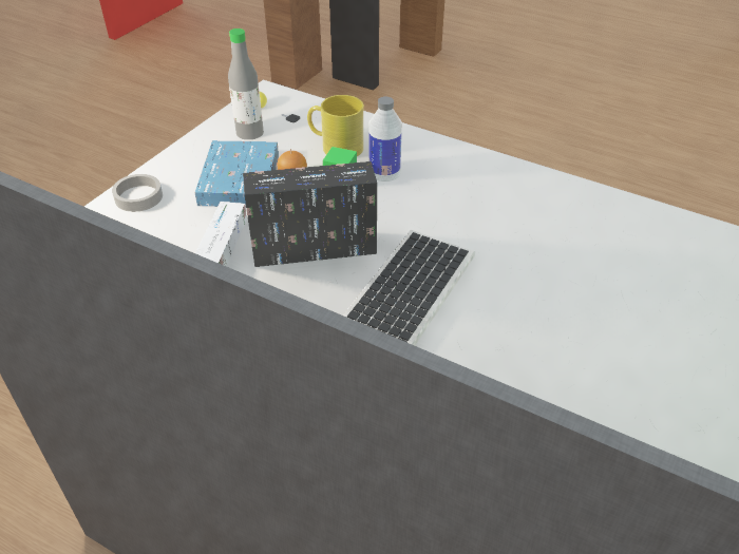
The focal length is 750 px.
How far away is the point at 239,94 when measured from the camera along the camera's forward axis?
156.1cm

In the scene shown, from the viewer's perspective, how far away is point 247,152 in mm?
1538

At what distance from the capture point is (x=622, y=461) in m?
0.684

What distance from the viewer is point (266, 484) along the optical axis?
1.122 metres

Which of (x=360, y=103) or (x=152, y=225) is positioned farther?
(x=360, y=103)

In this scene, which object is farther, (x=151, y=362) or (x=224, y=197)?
(x=224, y=197)

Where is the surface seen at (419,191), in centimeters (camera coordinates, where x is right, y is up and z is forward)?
(10.0, 17.1, 149.8)

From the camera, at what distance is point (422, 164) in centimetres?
156.8

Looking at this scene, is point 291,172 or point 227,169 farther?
point 227,169

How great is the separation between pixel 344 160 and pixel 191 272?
67.2 cm

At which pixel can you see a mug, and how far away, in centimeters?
(340, 127), 152.7 centimeters

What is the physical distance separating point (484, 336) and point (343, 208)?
0.319 m

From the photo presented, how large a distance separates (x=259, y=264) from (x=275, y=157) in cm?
30.4

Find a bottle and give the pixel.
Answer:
[244,90]

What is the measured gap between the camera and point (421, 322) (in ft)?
3.985

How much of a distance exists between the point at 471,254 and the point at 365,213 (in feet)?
0.674

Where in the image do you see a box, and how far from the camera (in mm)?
(311, 213), 1273 mm

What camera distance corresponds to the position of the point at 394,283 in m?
1.278

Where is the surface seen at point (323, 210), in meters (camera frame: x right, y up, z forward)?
(-0.078, 0.112, 1.272)

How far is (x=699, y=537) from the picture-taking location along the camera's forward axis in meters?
0.692
